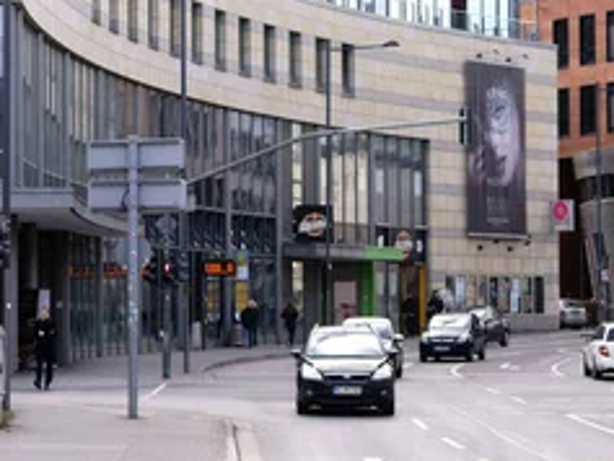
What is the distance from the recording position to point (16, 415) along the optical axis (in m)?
35.2

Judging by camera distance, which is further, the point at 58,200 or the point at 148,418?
the point at 58,200

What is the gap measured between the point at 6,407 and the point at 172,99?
138 ft

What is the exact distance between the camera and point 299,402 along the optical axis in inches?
1521

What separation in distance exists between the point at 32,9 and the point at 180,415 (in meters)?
20.3

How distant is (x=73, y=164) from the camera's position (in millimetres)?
62542

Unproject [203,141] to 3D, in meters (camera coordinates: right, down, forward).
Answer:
(-3.90, -3.37, 77.60)

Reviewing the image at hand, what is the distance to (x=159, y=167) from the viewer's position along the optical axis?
116ft

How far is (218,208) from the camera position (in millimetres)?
79441

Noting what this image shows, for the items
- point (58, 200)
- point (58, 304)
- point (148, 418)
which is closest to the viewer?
point (148, 418)

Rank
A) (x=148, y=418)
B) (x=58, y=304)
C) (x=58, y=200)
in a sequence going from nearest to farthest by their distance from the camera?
(x=148, y=418), (x=58, y=200), (x=58, y=304)

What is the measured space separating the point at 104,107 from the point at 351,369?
30.4m

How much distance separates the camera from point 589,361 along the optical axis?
192 feet

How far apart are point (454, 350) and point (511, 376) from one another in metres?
10.9

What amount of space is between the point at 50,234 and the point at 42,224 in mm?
3717

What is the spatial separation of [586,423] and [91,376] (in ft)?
65.9

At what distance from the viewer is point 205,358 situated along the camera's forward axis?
67017 millimetres

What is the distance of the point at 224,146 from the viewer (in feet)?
261

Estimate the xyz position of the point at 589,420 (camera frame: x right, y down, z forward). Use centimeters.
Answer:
(522, 352, 3804)

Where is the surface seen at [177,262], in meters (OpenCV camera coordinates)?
(-4.22, 1.05, 67.17)

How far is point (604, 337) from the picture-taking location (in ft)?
189

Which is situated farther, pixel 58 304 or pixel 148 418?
pixel 58 304
